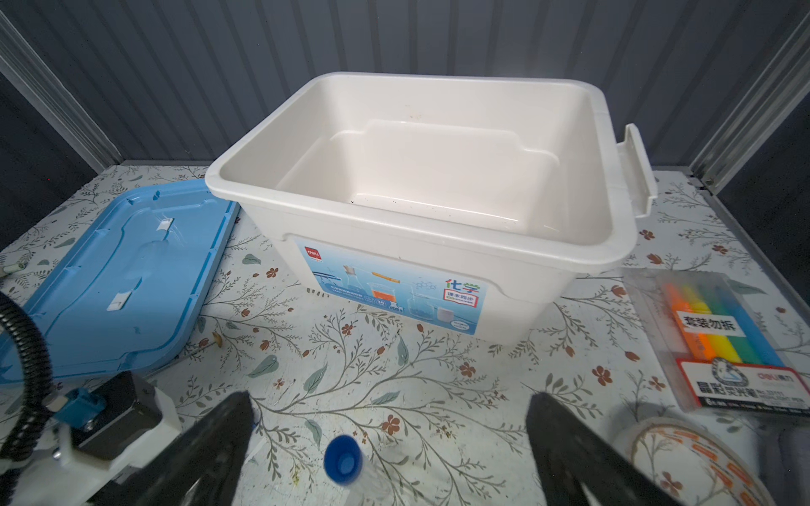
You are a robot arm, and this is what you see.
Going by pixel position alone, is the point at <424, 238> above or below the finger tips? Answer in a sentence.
In the picture, the point at <424, 238> is above the finger tips.
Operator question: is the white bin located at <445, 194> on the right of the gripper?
Yes
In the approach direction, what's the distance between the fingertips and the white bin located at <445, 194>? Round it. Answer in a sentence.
The remaining forward travel before the fingers are even with the white bin located at <445, 194> is 0.35m.
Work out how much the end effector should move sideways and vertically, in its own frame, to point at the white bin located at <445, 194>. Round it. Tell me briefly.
Move the gripper 0.09m right and 0.04m down.
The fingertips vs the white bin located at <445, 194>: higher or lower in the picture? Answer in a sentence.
In the picture, the fingertips appear lower than the white bin located at <445, 194>.
